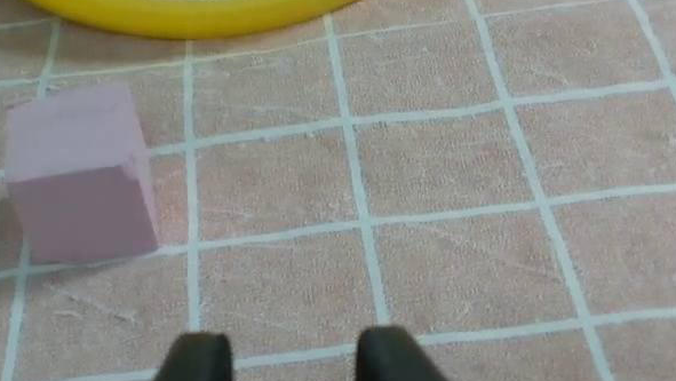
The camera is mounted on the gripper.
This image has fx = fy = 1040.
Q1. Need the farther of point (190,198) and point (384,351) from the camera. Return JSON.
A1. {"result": "point (190,198)"}

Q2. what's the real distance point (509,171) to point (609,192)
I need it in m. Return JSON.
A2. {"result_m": 0.026}

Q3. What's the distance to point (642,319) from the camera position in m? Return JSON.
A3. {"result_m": 0.256}

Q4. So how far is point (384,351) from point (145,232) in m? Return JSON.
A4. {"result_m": 0.177}

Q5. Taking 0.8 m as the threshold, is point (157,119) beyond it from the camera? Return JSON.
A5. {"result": false}

